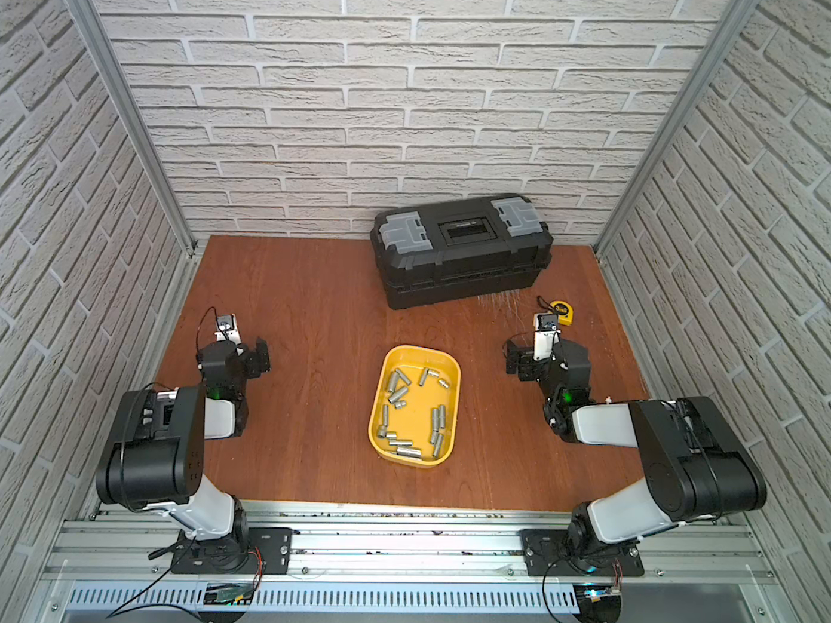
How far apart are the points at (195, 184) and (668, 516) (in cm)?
113.6
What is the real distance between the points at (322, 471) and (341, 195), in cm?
67.6
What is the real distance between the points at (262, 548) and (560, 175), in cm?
105.8
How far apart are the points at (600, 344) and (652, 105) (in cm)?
54.8
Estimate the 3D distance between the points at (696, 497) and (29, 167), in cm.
99.5
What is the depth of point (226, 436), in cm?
68.0
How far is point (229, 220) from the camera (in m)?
1.21
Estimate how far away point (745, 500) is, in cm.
45.2
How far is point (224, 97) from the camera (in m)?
0.94
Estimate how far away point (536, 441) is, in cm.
88.9
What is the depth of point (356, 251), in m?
1.23
